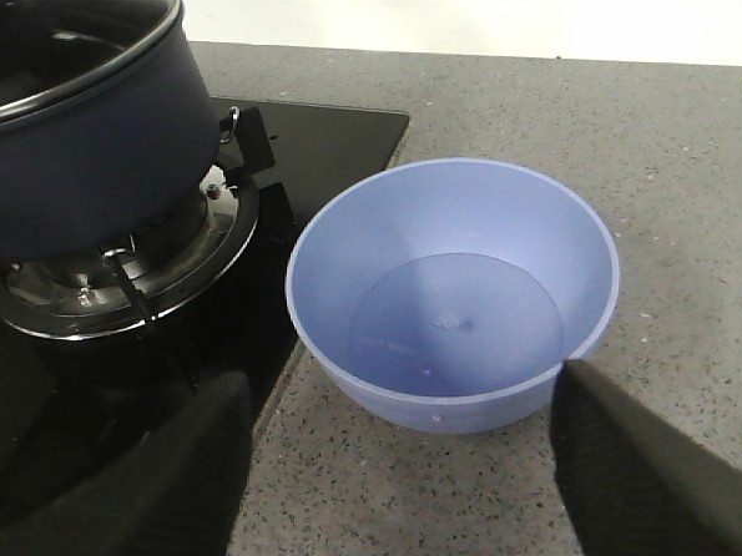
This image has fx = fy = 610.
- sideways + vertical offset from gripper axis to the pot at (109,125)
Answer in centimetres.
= left: 13.4, then up: 2.3
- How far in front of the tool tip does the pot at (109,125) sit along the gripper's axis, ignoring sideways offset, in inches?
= 7.4
